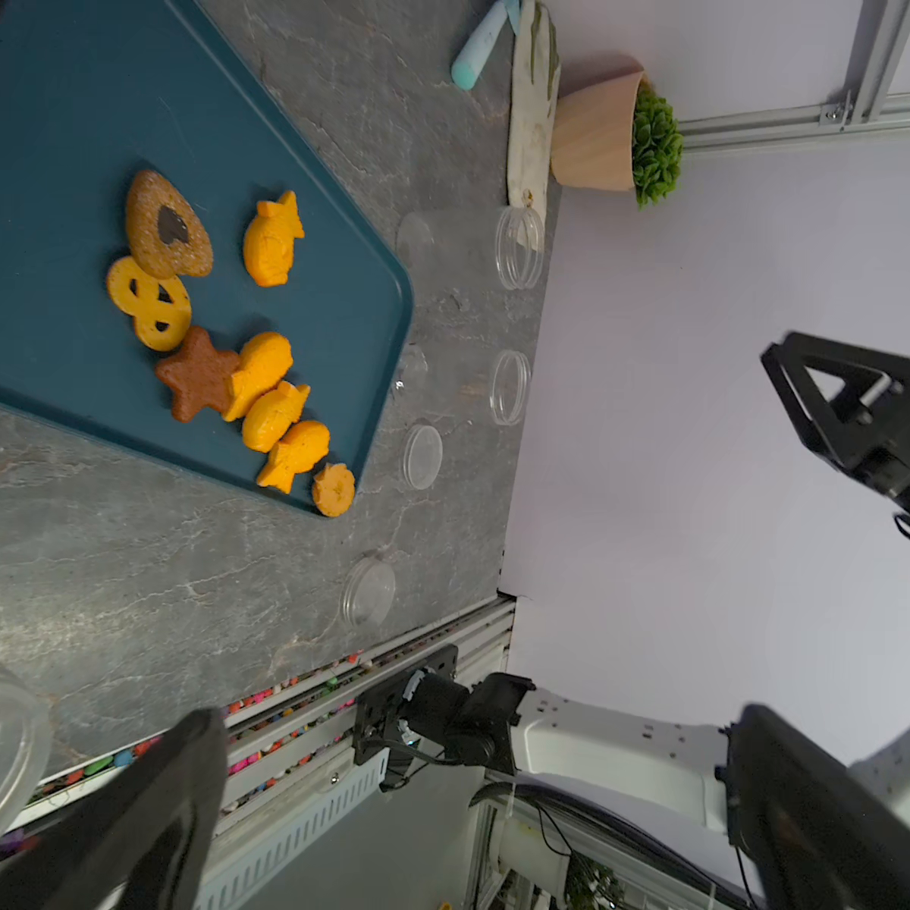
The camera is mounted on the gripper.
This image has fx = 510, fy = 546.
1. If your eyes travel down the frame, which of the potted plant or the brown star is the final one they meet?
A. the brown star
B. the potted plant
A. the brown star
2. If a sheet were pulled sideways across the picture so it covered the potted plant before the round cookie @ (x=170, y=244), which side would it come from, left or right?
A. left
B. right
B. right
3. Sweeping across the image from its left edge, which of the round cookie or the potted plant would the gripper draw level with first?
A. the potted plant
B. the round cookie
B. the round cookie
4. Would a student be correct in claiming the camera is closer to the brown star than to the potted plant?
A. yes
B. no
A. yes
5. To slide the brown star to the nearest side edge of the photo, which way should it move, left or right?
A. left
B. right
A. left
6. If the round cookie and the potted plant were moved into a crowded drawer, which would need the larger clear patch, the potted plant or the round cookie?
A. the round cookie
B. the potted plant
B. the potted plant
